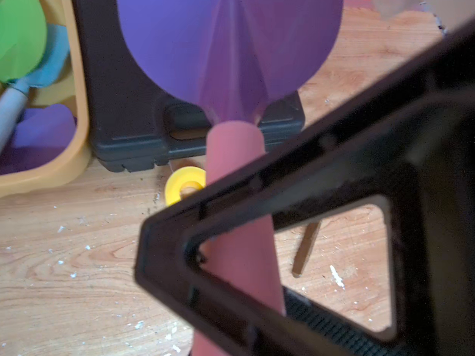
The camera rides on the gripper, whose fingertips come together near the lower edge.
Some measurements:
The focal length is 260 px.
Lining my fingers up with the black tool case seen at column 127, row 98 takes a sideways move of 4 inches to the left.
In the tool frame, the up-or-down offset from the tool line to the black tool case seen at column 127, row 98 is 2 inches up.
